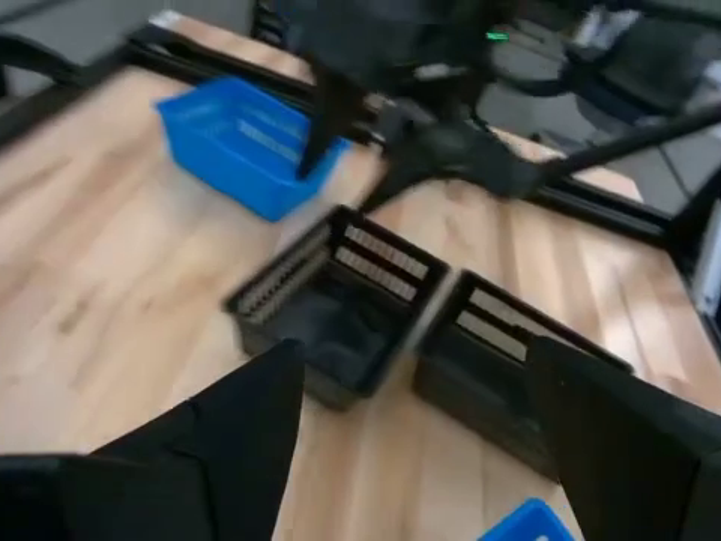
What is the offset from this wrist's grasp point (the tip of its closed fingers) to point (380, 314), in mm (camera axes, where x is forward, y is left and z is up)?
(304, -5, -17)

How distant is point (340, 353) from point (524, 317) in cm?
15.2

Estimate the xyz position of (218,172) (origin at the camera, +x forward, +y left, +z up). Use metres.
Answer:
(0.451, 0.131, 0.091)

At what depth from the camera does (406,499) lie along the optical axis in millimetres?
304

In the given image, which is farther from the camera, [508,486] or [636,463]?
[508,486]

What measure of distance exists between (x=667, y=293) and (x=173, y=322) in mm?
545

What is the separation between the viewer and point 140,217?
42.1 centimetres

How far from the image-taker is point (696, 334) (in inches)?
20.63

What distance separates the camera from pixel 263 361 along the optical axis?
0.092 m

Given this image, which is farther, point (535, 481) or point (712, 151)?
point (712, 151)

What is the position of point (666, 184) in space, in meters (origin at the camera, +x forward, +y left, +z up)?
(2.657, -1.697, 0.480)

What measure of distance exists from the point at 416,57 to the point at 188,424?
0.188 metres

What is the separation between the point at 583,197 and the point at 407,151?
0.478 m

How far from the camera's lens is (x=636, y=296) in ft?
1.784

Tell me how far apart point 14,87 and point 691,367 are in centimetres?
74.5

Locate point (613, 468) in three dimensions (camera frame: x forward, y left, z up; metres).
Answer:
(0.074, -0.039, -0.031)

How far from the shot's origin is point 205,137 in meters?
0.433

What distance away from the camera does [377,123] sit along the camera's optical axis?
61.4cm

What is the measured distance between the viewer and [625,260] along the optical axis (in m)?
0.594

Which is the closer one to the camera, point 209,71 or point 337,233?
point 337,233

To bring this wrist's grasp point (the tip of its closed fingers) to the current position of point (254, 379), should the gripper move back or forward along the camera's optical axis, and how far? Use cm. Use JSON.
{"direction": "back", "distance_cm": 2.6}

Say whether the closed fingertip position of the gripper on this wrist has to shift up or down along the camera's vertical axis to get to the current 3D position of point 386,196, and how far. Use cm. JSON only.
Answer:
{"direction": "up", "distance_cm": 6.4}

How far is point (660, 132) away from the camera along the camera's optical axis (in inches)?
21.54

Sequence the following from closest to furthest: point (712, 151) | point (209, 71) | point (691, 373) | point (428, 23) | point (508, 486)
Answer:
point (428, 23) → point (508, 486) → point (691, 373) → point (209, 71) → point (712, 151)

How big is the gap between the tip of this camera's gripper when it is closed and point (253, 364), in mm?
37

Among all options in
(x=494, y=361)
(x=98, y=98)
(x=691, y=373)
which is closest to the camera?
(x=494, y=361)

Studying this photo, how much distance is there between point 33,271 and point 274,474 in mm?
349
